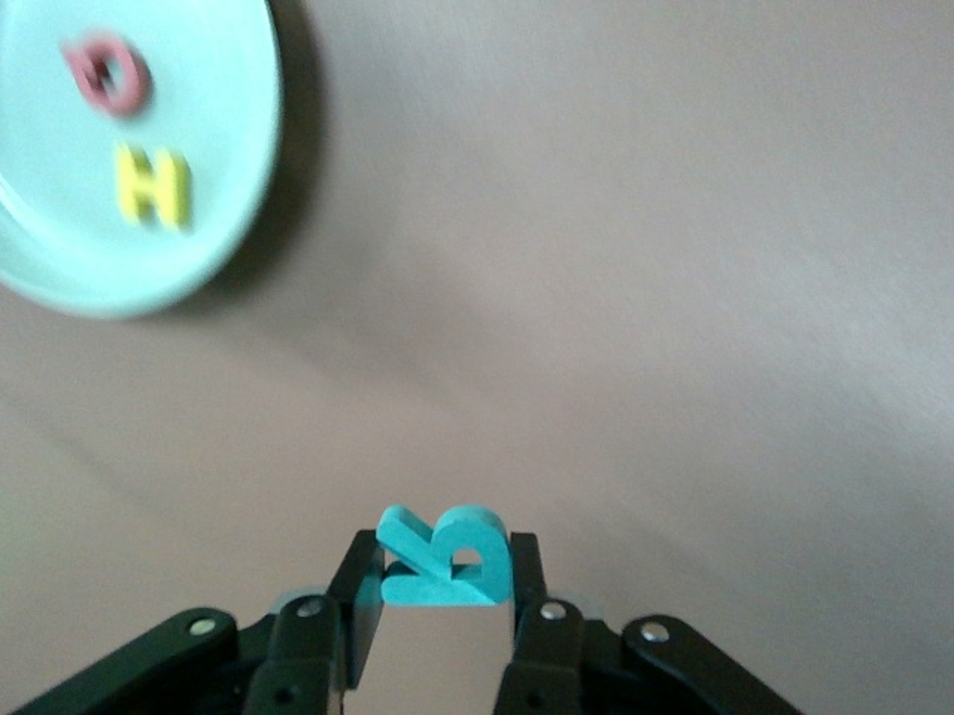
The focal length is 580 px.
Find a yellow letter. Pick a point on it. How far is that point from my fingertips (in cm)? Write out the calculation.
Where the fingertips would meet: pixel (445, 582), depth ≈ 16.4 cm
Yellow letter: pixel (164, 186), depth ≈ 25.8 cm
Ahead = object depth − fingertip depth = 25.8 − 16.4 = 9.4 cm
Right of the fingertips ≈ -13.2 cm
Down from the fingertips ≈ -14.2 cm
Distance = √(ahead² + right² + down²) = √(9.4² + (-13.2)² + (-14.2)²) = 21.5 cm
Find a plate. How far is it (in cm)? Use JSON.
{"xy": [75, 253], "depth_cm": 28.0}
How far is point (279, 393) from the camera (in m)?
0.287
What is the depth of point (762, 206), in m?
0.225
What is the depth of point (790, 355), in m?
0.237
